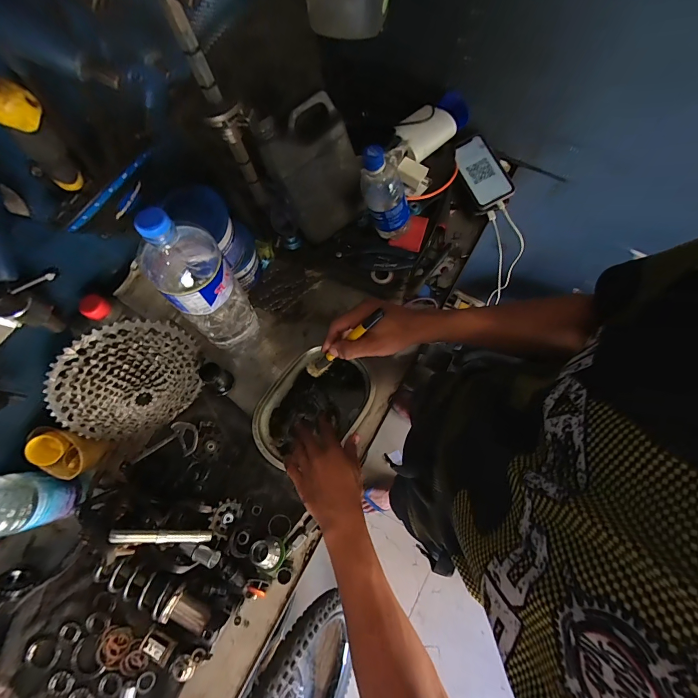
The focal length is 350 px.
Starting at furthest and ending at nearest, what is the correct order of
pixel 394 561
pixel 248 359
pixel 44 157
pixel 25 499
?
1. pixel 394 561
2. pixel 248 359
3. pixel 25 499
4. pixel 44 157

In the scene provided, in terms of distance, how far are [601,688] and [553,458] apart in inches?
5.04

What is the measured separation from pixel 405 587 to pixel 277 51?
1.543 meters

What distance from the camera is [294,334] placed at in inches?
25.06

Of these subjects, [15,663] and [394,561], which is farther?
[394,561]

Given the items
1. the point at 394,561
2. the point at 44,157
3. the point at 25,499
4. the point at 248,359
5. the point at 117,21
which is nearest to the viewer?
the point at 44,157

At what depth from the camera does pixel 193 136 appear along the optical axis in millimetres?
444

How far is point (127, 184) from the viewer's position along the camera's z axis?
0.389 metres

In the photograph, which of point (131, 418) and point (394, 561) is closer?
point (131, 418)

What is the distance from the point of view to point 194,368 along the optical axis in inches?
21.66

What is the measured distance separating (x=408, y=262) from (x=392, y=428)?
0.922 metres

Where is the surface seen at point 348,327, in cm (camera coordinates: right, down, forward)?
(-0.1, -2.9, 47.3)

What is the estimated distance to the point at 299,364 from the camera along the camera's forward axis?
59.9 cm

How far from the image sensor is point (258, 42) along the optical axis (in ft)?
1.796

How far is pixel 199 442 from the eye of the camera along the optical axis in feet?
1.835

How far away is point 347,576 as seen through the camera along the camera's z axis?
0.393 m

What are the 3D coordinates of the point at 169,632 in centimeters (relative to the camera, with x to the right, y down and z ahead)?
(-24.4, 38.6, 46.2)

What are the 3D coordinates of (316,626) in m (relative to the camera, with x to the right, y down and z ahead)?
(-0.080, 0.674, 0.826)

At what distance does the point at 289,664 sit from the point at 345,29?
105.3 cm

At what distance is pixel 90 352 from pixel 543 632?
1.764 feet

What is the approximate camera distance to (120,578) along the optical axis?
0.487 m

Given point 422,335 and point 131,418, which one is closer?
point 422,335

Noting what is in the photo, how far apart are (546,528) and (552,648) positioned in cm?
6.5
